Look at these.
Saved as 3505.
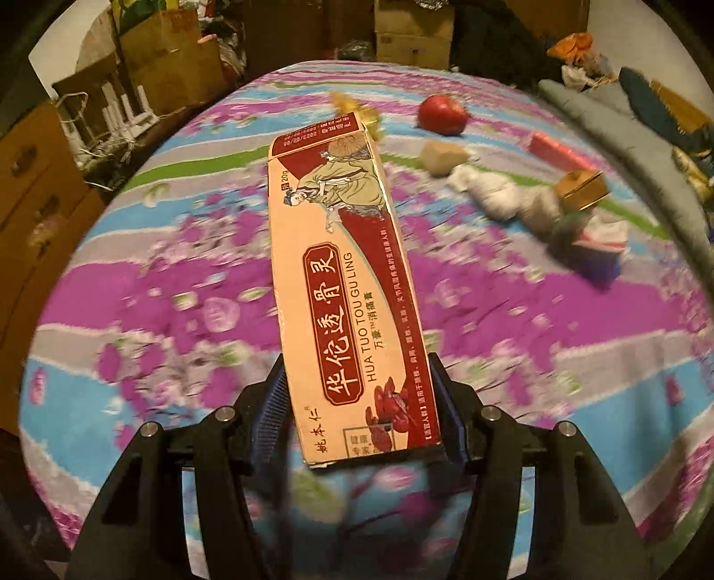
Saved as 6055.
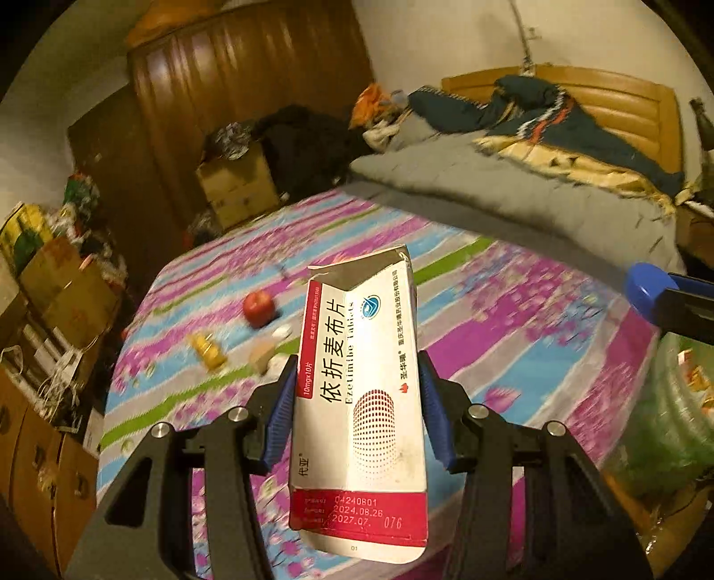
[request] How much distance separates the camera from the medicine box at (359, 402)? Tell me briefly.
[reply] The medicine box at (359, 402) sits about 9.9 cm away.
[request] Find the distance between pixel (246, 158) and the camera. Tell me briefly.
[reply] Roughly 144.3 cm from the viewpoint.
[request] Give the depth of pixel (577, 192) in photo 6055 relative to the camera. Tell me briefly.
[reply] 52.3 cm, roughly.
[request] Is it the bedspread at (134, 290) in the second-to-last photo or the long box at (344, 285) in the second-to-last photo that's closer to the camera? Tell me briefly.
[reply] Closer: the long box
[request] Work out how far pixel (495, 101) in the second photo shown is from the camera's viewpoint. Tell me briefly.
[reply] Roughly 98.2 cm from the viewpoint.
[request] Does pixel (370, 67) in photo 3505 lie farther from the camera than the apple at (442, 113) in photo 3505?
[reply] yes
